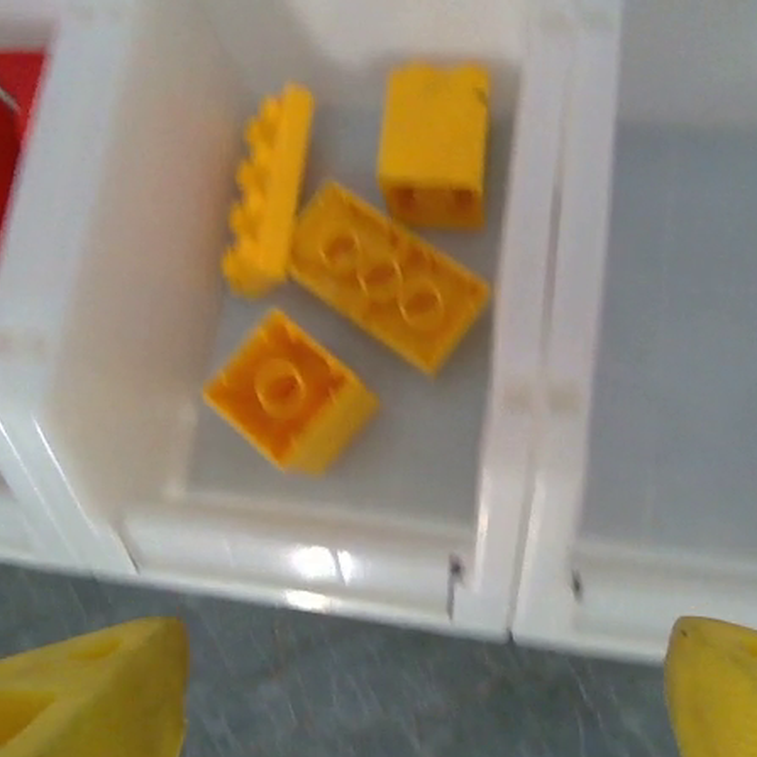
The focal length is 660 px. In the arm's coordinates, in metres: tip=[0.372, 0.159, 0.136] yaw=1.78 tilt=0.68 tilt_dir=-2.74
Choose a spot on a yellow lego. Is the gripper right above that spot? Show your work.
Yellow lego: at (432, 144)
Going straight down, the gripper lands at: (474, 602)
Gap right in the picture ≈ -0.010 m
Gap up in the picture ≈ 0.130 m
Picture right, in the arm's axes = (cos(yaw), sin(yaw)) = (cos(1.78), sin(1.78)) = (-0.208, 0.978)
Picture up, in the arm's axes = (-sin(yaw), cos(yaw)) = (-0.978, -0.208)
Move = gap right × picture right + gap up × picture up = -0.010 × (-0.208, 0.978) + 0.130 × (-0.978, -0.208) = (-0.125, -0.037) m
Goal = tip + move = (0.372, 0.159) + (-0.125, -0.037) = (0.247, 0.122) m
Length of the move = √((-0.125)² + (-0.037)²) = 0.130 m
Lined up (within 0.02 m)? 0.130 ≥ 0.02, so no
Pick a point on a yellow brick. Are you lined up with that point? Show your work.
Yellow brick: at (281, 390)
Going straight down, the gripper lands at: (474, 602)
Gap right in the picture ≈ -0.052 m
Gap up in the picture ≈ 0.055 m
Picture right, in the arm's axes = (cos(yaw), sin(yaw)) = (cos(1.78), sin(1.78)) = (-0.208, 0.978)
Picture up, in the arm's axes = (-sin(yaw), cos(yaw)) = (-0.978, -0.208)
Move = gap right × picture right + gap up × picture up = -0.052 × (-0.208, 0.978) + 0.055 × (-0.978, -0.208) = (-0.043, -0.062) m
Goal = tip + move = (0.372, 0.159) + (-0.043, -0.062) = (0.329, 0.097) m
Length of the move = √((-0.043)² + (-0.062)²) = 0.075 m
Lined up (within 0.02 m)? 0.075 ≥ 0.02, so no
